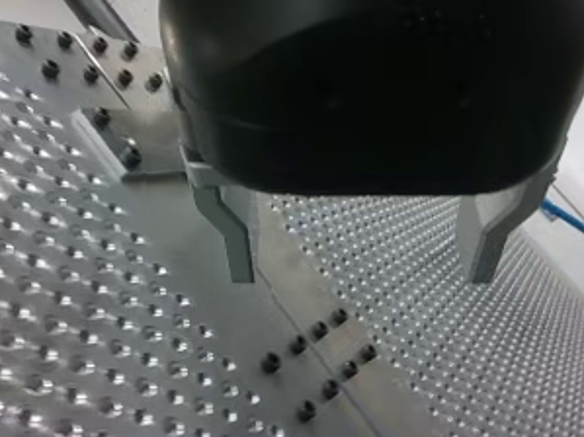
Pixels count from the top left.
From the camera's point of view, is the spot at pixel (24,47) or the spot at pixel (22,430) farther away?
spot at pixel (24,47)
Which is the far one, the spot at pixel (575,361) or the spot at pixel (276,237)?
spot at pixel (575,361)
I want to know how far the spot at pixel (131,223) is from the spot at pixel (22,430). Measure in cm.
13.0
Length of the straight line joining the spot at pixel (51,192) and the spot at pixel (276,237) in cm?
15.7
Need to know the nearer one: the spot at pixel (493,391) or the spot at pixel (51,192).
spot at pixel (51,192)
